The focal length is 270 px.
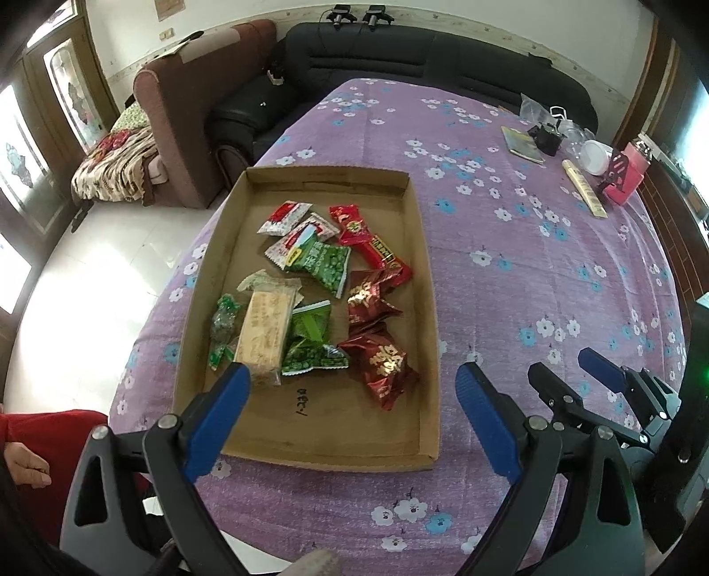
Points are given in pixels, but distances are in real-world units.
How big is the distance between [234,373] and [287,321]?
108mm

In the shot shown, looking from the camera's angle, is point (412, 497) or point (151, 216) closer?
point (412, 497)

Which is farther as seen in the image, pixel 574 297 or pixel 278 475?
pixel 574 297

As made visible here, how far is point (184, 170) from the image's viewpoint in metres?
1.063

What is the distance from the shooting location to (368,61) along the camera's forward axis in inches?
40.67

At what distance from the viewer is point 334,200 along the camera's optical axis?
1.042 ft

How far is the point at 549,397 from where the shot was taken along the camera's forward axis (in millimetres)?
131

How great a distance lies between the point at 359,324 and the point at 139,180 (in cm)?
161.0

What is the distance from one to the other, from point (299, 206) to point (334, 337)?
0.490 feet

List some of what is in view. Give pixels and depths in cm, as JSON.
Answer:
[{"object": "snack packets", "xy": [311, 309], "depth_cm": 23.3}, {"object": "cardboard tray", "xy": [426, 284], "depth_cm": 23.7}]

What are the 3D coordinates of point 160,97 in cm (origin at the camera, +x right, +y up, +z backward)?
(-78.4, 79.6, -68.5)

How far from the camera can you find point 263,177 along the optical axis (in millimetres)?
305

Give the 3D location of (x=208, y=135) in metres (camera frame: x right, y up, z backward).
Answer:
(-0.711, 0.777, -1.058)

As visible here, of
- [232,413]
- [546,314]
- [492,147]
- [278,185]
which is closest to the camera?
[232,413]

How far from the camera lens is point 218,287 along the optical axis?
25.3 centimetres

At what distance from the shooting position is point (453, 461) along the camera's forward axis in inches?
7.38

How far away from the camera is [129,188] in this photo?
1.146m

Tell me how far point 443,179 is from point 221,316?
33.3 cm
